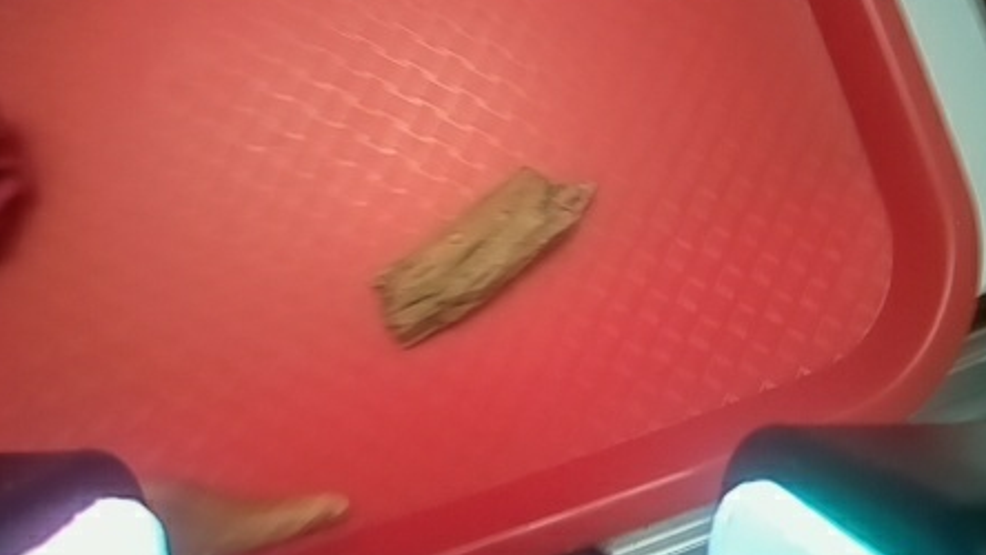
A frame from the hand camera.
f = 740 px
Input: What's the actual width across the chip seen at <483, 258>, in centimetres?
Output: The chip seen at <483, 258> is approximately 2.5cm in width.
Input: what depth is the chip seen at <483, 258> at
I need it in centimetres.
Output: The estimated depth of the chip seen at <483, 258> from the camera is 21.2cm.
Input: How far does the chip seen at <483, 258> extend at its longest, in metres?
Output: The physical length of the chip seen at <483, 258> comes to roughly 0.070m.
